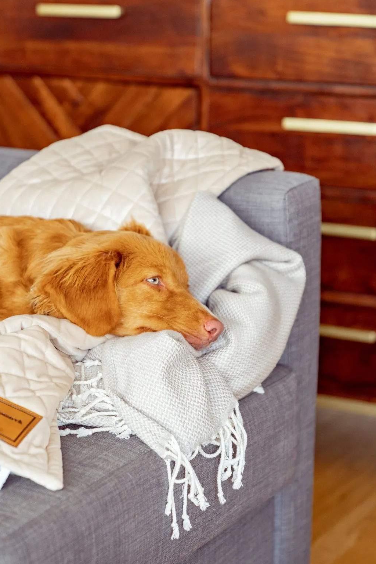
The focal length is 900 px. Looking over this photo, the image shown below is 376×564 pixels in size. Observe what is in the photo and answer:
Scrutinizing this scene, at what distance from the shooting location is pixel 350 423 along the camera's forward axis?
9.81ft

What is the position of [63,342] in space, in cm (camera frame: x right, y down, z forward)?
(-21, 10, 149)

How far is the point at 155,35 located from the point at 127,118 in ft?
0.93

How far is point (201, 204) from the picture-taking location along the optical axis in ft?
5.89

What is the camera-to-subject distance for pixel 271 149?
9.11 ft

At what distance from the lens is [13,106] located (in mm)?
3103

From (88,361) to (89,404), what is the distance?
12cm

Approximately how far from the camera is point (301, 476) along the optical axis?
1866 millimetres

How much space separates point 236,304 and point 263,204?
0.29 meters

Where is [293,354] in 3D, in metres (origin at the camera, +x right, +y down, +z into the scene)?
(0.21, 0.15, 1.82)

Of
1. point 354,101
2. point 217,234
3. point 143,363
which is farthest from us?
point 354,101

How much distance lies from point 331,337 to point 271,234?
1.09 m

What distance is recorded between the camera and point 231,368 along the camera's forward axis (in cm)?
154

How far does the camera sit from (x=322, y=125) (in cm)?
269

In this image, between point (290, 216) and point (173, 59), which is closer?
point (290, 216)

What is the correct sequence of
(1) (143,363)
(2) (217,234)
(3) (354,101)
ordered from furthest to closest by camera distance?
(3) (354,101), (2) (217,234), (1) (143,363)

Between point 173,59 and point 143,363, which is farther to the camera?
point 173,59

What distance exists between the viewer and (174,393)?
138 centimetres

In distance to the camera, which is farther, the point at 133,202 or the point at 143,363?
the point at 133,202

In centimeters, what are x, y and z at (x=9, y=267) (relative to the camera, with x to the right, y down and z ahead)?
(-32, -3, 162)

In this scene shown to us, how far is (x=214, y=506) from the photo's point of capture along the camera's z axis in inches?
58.0

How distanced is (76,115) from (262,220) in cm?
138

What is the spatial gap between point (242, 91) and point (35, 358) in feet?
5.25
